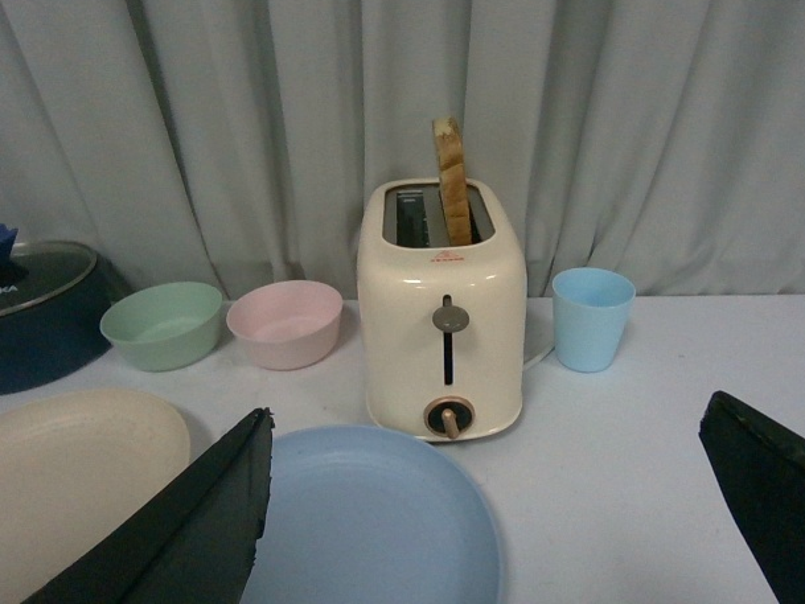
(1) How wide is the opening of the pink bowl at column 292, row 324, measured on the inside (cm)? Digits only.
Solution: 10.9
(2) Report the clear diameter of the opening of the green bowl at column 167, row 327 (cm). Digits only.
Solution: 10.6
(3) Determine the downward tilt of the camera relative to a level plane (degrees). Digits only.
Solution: 32
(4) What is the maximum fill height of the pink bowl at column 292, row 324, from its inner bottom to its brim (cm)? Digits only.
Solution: 4.3
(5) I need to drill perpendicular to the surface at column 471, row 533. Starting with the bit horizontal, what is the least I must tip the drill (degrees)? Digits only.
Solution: 57
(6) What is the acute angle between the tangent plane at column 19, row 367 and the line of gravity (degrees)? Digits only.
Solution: 8
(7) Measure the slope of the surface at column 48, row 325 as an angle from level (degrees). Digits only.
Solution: 87
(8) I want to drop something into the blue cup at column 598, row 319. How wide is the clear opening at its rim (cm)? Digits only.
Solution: 6.7
